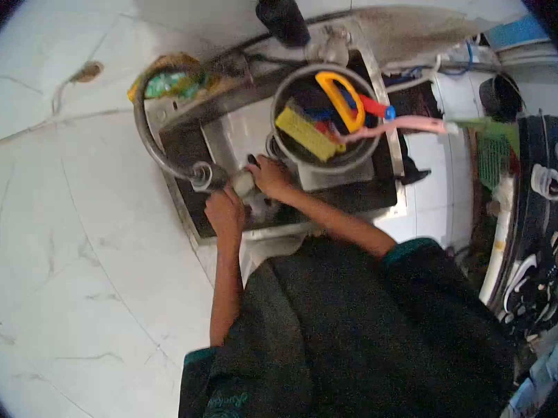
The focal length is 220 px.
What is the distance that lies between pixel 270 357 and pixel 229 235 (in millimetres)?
235

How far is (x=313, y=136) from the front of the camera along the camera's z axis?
0.378 metres

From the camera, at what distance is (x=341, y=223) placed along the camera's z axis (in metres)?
0.340

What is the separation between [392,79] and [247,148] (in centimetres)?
92.8

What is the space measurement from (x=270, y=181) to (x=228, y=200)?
0.092 metres

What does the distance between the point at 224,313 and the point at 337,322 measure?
8.21 inches

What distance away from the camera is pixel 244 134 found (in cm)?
65.9

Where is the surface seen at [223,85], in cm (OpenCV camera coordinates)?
(-12.5, -28.4, 42.0)

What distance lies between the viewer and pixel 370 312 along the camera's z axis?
0.928ft

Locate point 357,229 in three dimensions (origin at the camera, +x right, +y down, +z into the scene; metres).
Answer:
(0.126, 0.033, 0.329)

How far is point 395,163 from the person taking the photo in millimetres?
399

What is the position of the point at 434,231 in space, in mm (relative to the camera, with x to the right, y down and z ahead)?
(1026, 141, 1134)

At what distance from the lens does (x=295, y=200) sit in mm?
401

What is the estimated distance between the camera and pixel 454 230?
1.026 metres

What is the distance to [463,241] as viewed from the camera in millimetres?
992

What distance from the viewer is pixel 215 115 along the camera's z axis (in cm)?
66.3

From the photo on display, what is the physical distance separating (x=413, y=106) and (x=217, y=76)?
981 millimetres
